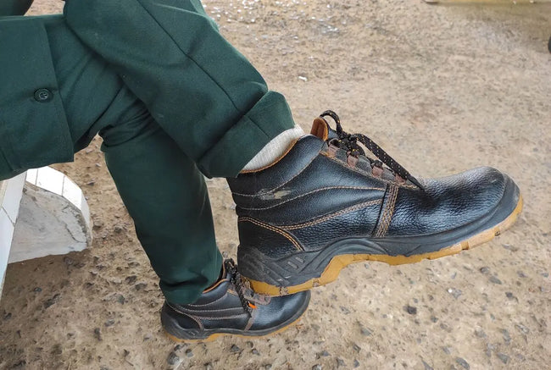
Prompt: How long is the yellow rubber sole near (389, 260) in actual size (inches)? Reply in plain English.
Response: A ruler laid along the yellow rubber sole near (389, 260) would read about 12.0 inches.

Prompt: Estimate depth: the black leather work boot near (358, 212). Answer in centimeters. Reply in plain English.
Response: From the viewpoint of this photo, the black leather work boot near (358, 212) is 84.2 centimeters away.

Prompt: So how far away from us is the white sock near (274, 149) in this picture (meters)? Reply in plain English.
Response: From where the picture was taken, the white sock near (274, 149) is about 0.810 meters away.

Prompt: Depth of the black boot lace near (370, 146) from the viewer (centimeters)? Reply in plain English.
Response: From the viewpoint of this photo, the black boot lace near (370, 146) is 86.1 centimeters away.

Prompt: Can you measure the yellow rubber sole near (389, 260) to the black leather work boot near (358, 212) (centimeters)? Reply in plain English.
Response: distance from the yellow rubber sole near (389, 260) to the black leather work boot near (358, 212) is roughly 6.9 centimeters

